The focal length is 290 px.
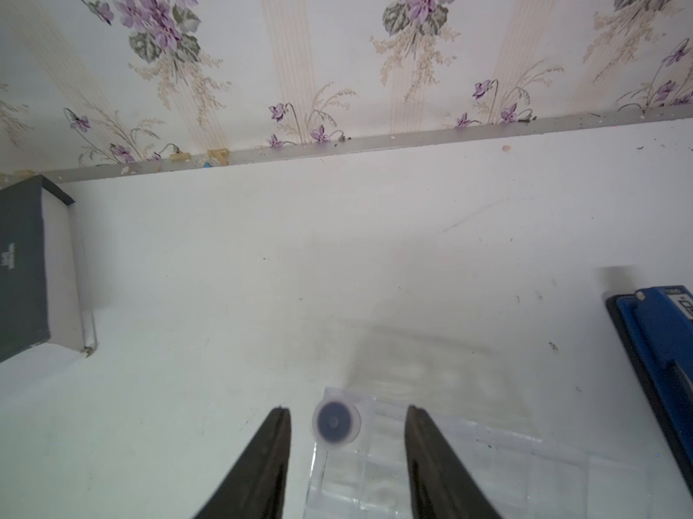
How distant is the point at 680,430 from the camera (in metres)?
0.188

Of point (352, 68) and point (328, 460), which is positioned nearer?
point (328, 460)

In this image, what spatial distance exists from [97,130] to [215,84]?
15.1 cm

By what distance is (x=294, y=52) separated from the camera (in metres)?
0.284

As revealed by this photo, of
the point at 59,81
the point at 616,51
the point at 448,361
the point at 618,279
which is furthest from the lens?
the point at 616,51

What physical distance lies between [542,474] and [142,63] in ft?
1.482

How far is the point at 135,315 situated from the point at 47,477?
0.108 metres

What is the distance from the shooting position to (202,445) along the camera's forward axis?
201mm

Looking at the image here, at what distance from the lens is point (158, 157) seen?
356 mm

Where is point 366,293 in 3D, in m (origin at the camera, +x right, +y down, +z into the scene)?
(0.017, 0.026, 0.248)

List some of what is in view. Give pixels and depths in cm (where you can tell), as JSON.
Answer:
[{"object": "lilac lipstick", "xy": [336, 423], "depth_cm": 10.8}, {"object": "clear organizer", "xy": [492, 472]}, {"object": "blue stapler", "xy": [689, 382]}]

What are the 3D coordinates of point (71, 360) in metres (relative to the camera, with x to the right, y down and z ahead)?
(-0.216, 0.074, 0.226)

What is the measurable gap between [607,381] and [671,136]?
28.5cm

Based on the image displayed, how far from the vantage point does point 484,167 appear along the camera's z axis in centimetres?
30.8

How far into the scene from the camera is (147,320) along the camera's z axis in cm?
24.3

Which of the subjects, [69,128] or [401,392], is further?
[69,128]

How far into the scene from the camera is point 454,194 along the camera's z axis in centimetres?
29.3

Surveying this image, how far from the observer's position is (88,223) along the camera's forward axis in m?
0.292
